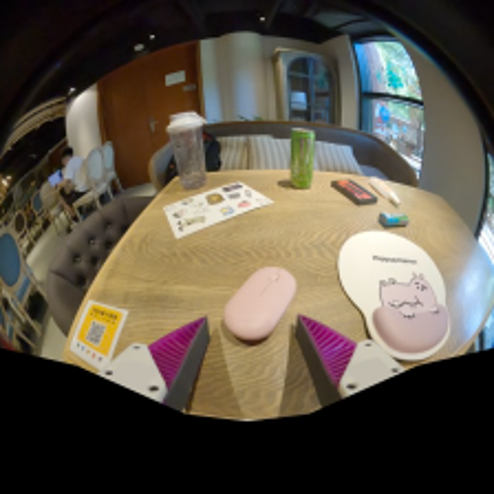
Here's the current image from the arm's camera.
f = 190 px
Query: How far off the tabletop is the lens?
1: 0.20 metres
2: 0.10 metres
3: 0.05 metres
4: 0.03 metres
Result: 1: 0.20 metres
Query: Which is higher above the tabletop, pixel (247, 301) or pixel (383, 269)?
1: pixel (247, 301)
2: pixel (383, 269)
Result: 1: pixel (247, 301)
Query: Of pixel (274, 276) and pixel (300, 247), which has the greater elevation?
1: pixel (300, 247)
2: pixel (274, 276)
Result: 2: pixel (274, 276)
